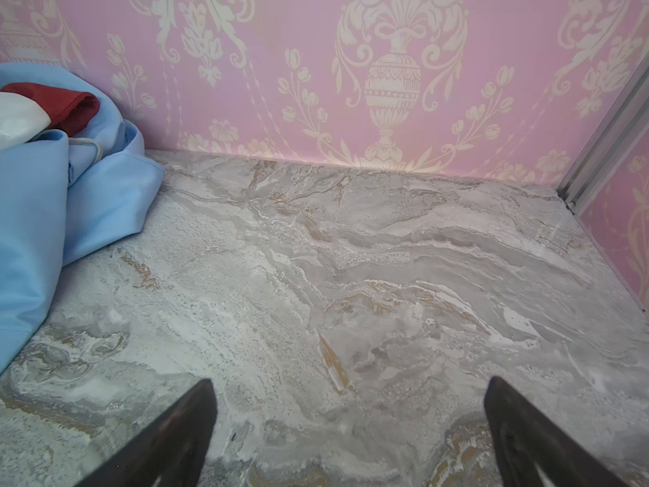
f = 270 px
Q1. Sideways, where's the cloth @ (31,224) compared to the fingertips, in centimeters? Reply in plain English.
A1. To line the gripper up with the cloth @ (31,224), it needs to move 28.7 centimeters to the left.

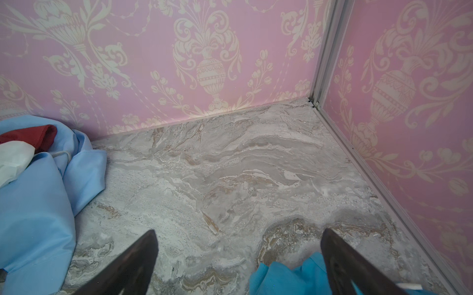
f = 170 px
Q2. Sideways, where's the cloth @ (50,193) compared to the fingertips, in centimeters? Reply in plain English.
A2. To line the gripper up with the cloth @ (50,193), it needs to move 35.6 centimeters to the left.

